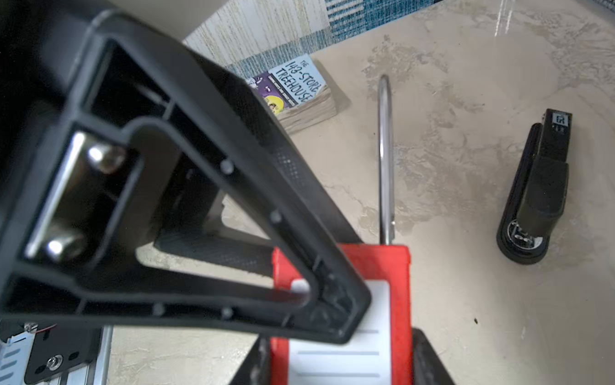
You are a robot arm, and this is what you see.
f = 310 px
From the surface at column 592, row 32, how far is the surface at column 610, row 125? [cm]

16.2 centimetres.

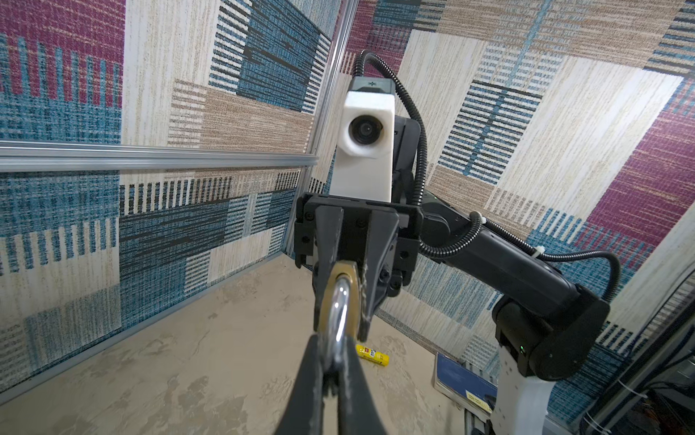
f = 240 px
From the surface at column 135, row 273, how far is the surface at column 356, row 354? [cm]

63.4 centimetres.

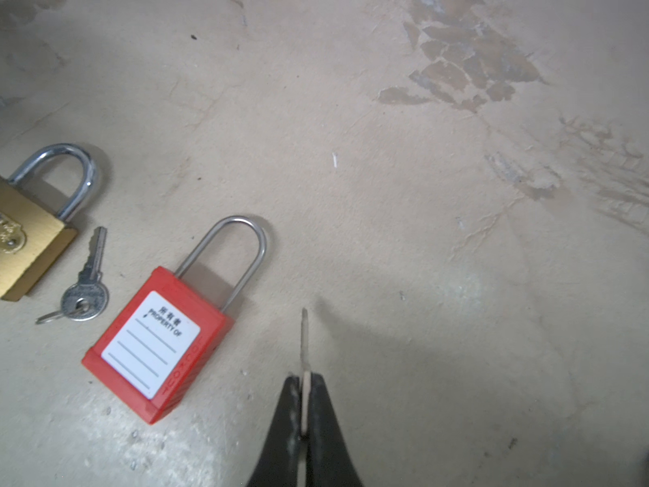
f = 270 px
From the surface at column 561, row 163, how far is the surface at column 153, row 354? [cm]

24.3 centimetres.

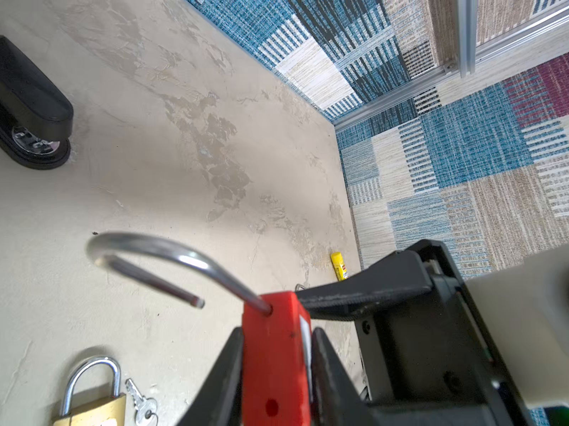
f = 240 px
From the surface at column 192, row 95, how far is the surface at column 221, row 162? [cm]

10.1 centimetres.

